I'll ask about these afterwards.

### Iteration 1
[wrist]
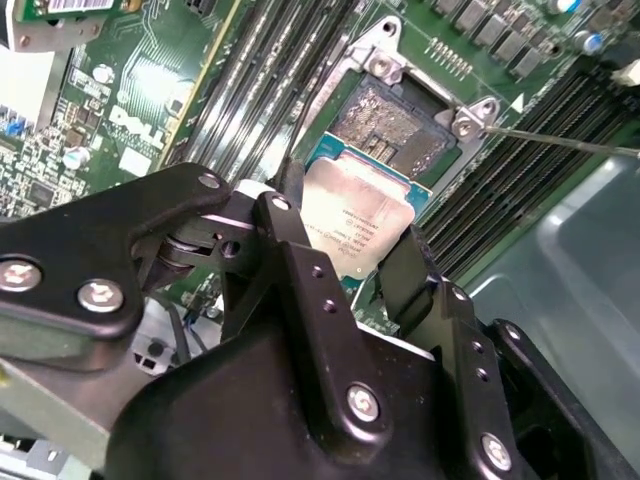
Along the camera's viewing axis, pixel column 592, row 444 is 8.7 cm out.
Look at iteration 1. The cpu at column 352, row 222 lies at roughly 15.1 cm from the camera.
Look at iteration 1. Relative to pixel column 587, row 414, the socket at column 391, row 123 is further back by 8.2 cm.

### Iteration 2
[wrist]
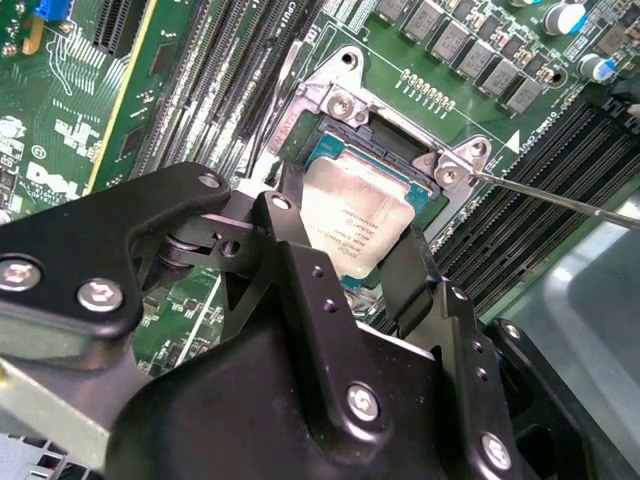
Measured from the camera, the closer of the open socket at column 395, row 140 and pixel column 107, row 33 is pixel column 107, row 33.
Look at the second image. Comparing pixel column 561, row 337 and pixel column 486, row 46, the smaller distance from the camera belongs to pixel column 486, row 46.
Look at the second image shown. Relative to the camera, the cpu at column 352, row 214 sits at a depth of 14.9 cm.

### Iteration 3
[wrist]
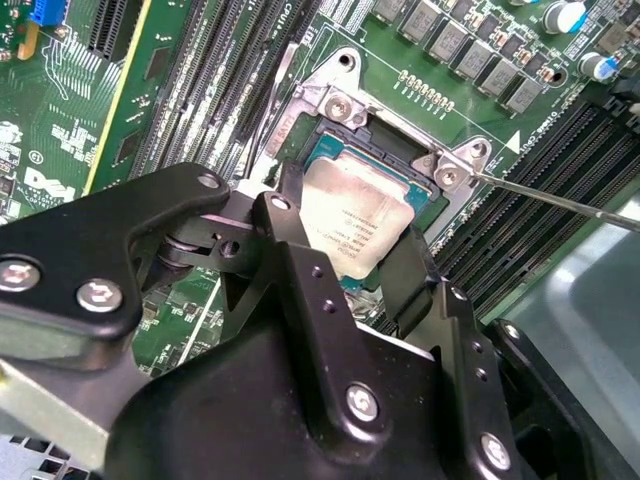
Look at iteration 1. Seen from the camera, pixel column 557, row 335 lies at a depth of 16.7 cm.
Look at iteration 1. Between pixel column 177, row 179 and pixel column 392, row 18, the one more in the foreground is pixel column 177, row 179.

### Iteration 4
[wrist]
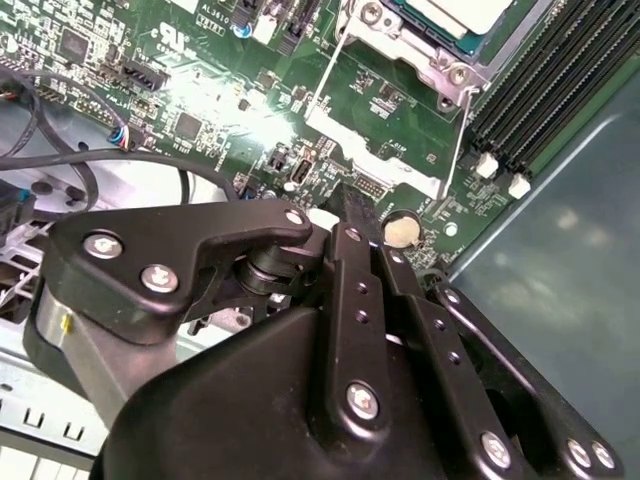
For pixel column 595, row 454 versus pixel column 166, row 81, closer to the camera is pixel column 595, row 454.
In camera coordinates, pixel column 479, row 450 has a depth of 6.5 cm.
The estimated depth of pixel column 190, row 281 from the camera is 7.7 cm.
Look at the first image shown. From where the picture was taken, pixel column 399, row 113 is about 17.7 cm away.
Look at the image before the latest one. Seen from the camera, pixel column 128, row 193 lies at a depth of 8.8 cm.

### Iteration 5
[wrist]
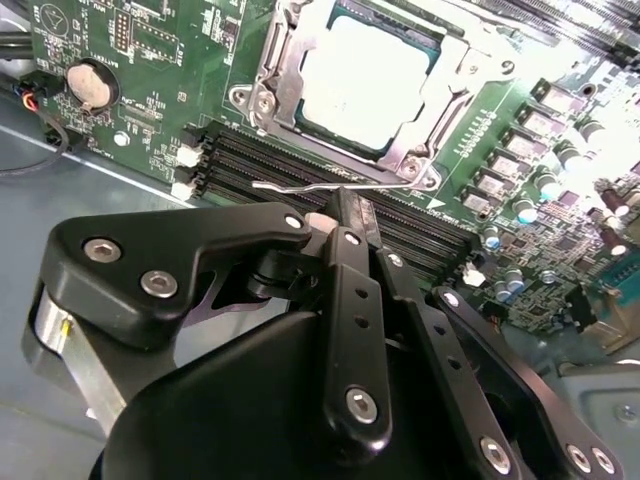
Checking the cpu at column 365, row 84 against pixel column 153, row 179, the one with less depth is the cpu at column 365, row 84.
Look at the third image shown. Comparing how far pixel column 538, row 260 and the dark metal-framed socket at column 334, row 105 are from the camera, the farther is pixel column 538, row 260.
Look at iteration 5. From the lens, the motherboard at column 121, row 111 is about 19.2 cm away.
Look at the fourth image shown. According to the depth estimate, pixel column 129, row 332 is 7.0 cm from the camera.
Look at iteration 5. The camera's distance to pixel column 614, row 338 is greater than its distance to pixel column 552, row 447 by 10.9 cm.
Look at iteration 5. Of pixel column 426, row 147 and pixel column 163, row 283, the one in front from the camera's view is pixel column 163, row 283.
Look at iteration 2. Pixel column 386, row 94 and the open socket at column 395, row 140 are 1.7 cm apart.
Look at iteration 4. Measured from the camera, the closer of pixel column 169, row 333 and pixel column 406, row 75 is pixel column 169, row 333.
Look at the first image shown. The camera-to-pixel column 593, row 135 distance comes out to 17.8 cm.
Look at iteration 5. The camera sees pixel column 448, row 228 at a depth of 19.8 cm.
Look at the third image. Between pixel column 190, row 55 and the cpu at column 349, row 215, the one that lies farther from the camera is the cpu at column 349, row 215.
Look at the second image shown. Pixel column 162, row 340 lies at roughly 20.1 cm from the camera.
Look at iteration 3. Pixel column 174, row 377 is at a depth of 6.1 cm.
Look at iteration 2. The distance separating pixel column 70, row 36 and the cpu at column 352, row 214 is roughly 11.3 cm.
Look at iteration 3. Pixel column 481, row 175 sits 13.9 cm from the camera.
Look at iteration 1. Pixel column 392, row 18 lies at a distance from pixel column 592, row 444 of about 15.5 cm.
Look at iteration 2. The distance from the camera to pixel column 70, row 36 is 12.9 cm.
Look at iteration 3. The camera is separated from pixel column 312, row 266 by 8.9 cm.
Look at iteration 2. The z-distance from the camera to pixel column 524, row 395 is 10.3 cm.
